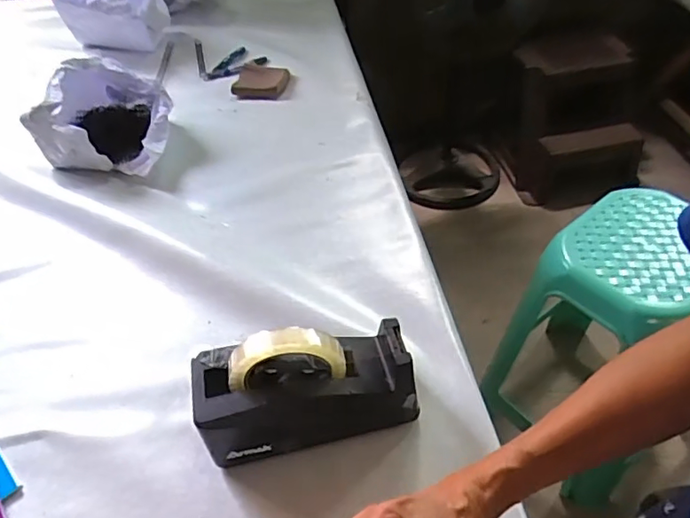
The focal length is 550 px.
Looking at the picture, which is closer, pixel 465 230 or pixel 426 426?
pixel 426 426

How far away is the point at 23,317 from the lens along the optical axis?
2.235 feet

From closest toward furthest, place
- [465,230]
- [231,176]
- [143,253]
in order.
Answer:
[143,253] < [231,176] < [465,230]

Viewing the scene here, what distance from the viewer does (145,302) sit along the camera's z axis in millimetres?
671

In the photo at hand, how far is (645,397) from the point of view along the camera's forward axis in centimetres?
38.0

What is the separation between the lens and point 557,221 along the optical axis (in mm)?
2086

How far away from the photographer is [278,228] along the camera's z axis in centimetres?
76.8

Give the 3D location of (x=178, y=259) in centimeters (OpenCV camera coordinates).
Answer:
(-21.9, 0.1, 72.1)

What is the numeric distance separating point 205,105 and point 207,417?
2.277ft

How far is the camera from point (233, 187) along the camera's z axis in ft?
2.715

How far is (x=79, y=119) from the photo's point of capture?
3.123 ft

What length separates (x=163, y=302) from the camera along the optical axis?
26.35 inches

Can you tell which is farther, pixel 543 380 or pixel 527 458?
pixel 543 380

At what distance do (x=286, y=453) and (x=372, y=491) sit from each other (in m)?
0.089

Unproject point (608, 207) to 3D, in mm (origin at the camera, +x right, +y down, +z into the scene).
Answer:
(531, -103, 1102)

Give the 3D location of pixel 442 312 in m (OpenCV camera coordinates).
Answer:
(0.111, 0.062, 0.629)

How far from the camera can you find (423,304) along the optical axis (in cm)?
63.8

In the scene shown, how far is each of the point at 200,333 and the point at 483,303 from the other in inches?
49.05

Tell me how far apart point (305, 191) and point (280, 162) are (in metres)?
0.080

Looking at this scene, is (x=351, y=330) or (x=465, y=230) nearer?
(x=351, y=330)

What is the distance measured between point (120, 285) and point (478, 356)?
120.0 cm

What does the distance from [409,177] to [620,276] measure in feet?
4.058

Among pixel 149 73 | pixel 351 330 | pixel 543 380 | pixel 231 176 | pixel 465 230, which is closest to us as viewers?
pixel 351 330
